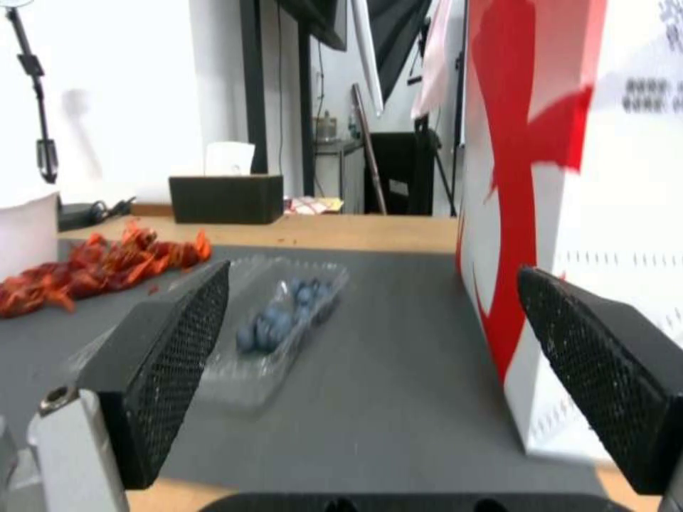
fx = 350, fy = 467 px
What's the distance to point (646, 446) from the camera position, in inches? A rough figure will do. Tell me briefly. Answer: It's about 3 inches away.
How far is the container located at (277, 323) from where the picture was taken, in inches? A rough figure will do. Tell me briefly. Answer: Approximately 13 inches.
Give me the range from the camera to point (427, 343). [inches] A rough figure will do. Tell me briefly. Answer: About 13 inches from the camera.
